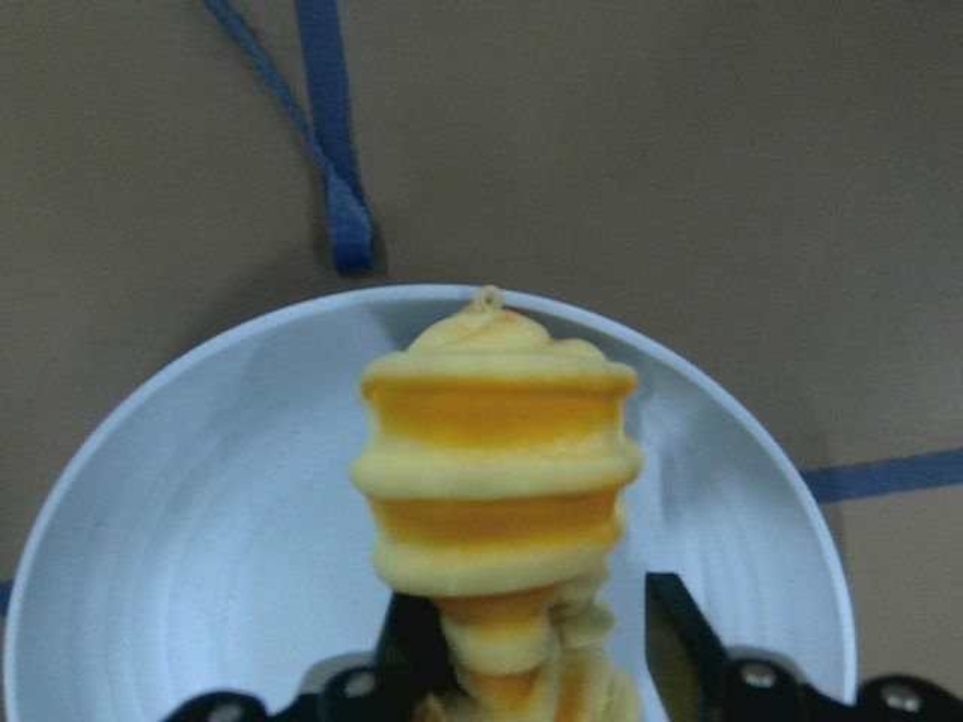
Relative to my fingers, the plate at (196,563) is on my left.
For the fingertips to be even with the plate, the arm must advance 2 centimetres.
